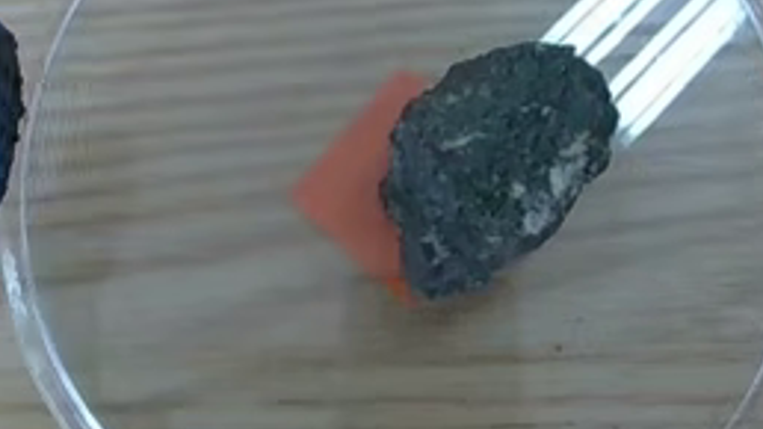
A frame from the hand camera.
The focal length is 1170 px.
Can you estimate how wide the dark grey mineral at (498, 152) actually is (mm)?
28mm.
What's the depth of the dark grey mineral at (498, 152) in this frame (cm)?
12.7cm.
